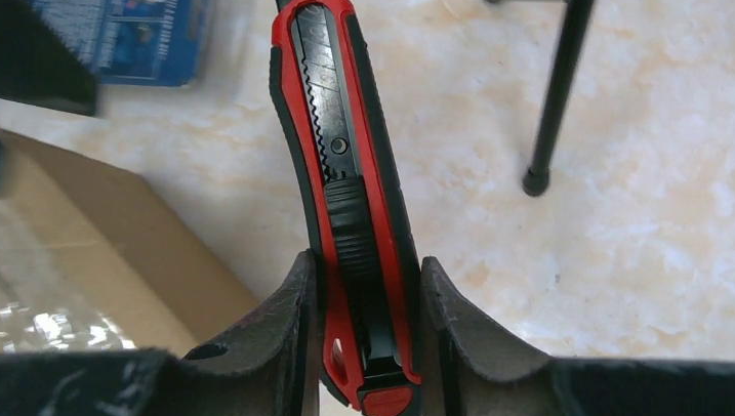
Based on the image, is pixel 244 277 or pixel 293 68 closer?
pixel 293 68

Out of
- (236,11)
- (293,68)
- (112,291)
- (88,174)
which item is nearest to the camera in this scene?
(293,68)

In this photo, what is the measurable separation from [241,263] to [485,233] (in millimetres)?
185

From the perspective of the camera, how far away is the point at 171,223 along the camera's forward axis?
326 millimetres

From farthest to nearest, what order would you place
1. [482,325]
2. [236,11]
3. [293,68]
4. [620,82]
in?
[236,11] > [620,82] > [293,68] > [482,325]

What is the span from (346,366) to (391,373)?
0.048 ft

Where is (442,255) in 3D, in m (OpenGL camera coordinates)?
(0.056, -0.035, -0.326)

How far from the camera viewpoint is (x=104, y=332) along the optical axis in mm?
218

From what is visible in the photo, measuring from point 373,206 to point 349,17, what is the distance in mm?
57

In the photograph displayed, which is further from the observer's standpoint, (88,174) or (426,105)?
(426,105)

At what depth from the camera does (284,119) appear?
140mm

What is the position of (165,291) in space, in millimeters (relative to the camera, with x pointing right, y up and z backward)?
(-104, -43, -233)

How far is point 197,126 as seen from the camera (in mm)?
358

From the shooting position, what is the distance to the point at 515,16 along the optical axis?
13.45 inches

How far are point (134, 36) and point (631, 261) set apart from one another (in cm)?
40.5

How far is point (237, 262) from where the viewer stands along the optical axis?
342mm

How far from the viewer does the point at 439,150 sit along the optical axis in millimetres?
335

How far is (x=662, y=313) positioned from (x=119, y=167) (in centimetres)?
42.6

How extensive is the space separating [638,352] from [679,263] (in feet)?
0.232

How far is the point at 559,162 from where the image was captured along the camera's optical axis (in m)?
0.324

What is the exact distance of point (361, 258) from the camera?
137 mm

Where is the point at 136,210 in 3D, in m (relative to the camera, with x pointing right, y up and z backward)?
(-0.149, -0.002, -0.294)

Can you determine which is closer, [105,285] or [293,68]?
[293,68]
